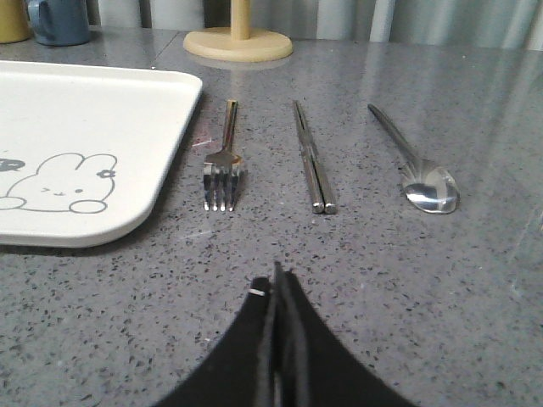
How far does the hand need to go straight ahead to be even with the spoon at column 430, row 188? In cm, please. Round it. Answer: Approx. 16 centimetres
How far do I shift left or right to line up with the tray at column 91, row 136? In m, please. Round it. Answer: Left: 0.14 metres
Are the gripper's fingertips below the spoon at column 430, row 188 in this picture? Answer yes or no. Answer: Yes
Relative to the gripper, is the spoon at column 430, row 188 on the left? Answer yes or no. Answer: No
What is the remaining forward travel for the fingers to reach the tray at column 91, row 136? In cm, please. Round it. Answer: Approx. 22 centimetres
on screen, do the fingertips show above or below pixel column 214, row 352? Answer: Above
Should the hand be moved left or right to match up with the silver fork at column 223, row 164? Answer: Left
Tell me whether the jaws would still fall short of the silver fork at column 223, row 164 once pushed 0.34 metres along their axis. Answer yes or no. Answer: No
